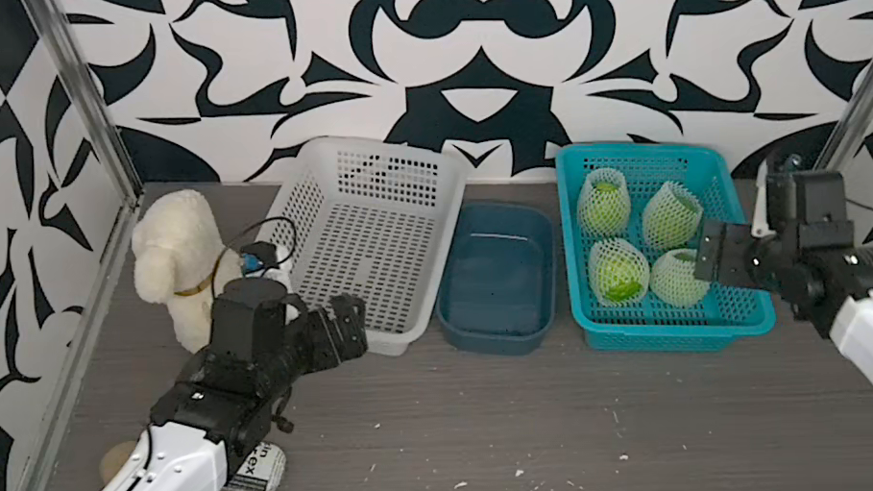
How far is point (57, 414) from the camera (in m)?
1.021
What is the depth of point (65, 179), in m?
1.081
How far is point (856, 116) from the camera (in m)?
1.137
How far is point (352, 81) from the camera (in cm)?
112.9
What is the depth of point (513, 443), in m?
0.943
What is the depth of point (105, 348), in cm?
103.9
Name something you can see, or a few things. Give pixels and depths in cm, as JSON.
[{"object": "white foam net sleeve", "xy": [603, 200], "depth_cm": 109.5}]
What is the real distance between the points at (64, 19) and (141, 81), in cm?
13.1
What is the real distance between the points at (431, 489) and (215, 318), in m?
0.411
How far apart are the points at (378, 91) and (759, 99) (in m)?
0.600
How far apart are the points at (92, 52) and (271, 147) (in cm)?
29.4
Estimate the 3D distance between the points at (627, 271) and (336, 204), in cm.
47.9
